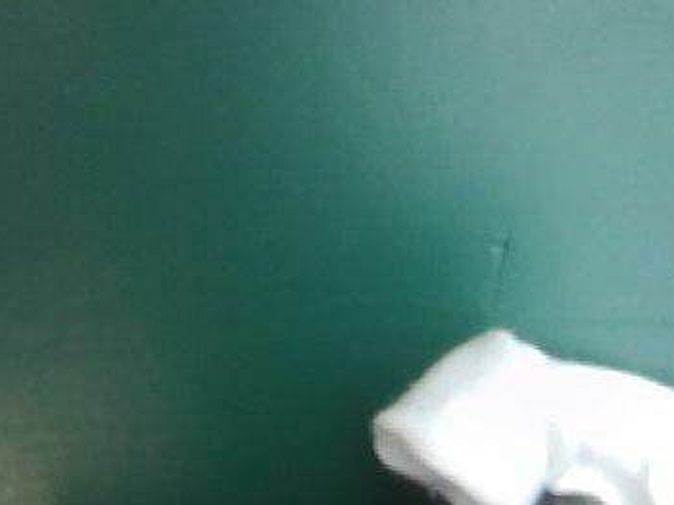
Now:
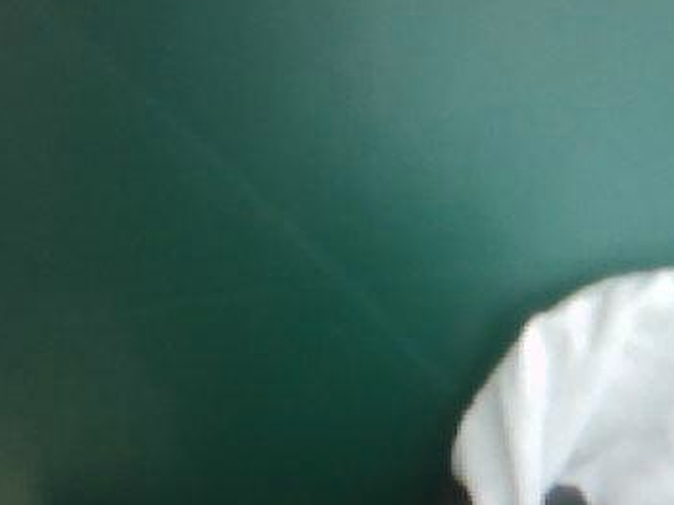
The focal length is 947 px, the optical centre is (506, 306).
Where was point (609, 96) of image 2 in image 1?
out of view
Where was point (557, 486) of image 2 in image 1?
moved
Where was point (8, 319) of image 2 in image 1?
out of view
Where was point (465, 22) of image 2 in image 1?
out of view
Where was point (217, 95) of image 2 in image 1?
out of view
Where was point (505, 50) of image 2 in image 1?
out of view
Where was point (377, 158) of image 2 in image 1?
out of view
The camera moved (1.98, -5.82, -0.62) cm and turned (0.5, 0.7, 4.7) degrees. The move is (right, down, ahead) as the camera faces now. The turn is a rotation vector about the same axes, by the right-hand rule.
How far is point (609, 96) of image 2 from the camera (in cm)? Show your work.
Same point in image 1: out of view, so can't triangulate
Estimated depth ≈ 12.0 cm
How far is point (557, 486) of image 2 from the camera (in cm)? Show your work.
Same point in image 1: it moved, so can't triangulate
Estimated depth ≈ 11.7 cm
